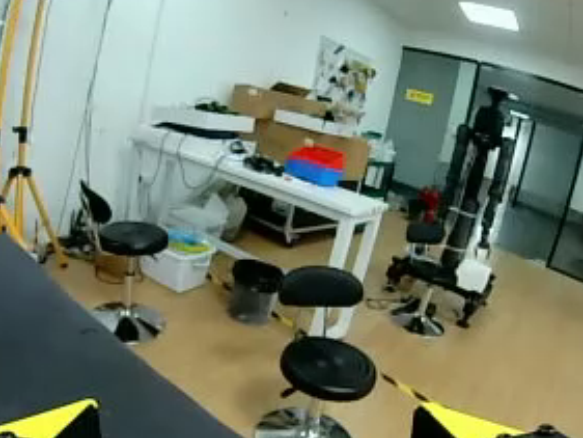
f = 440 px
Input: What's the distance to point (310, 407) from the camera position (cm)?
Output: It's 148.8 cm away.
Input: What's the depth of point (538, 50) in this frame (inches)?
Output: Around 169.6 in.
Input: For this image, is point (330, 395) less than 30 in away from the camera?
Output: No.
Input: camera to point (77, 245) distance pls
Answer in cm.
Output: Its depth is about 258.6 cm.
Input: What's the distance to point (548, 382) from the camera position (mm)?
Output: Depth: 2205 mm.
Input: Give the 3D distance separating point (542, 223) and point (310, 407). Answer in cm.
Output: Just about 445.8 cm.
